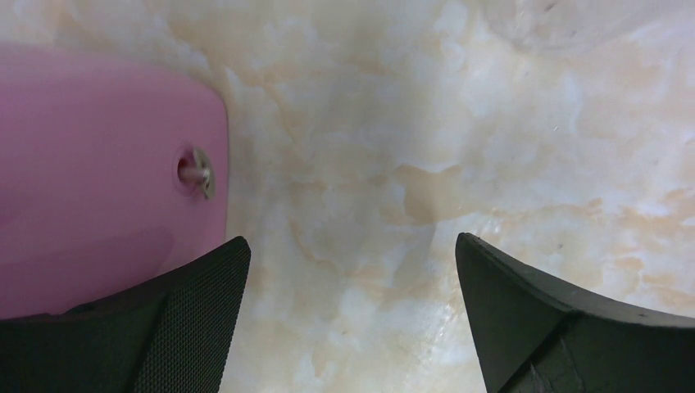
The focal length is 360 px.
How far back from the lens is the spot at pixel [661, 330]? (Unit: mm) 53 mm
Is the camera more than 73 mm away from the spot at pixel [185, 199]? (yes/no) yes
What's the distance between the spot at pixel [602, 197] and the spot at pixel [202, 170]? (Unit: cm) 18.1 cm
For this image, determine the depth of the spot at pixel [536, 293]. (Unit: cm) 8.8 cm
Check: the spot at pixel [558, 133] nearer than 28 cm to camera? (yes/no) yes
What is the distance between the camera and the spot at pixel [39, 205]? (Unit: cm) 7.9 cm
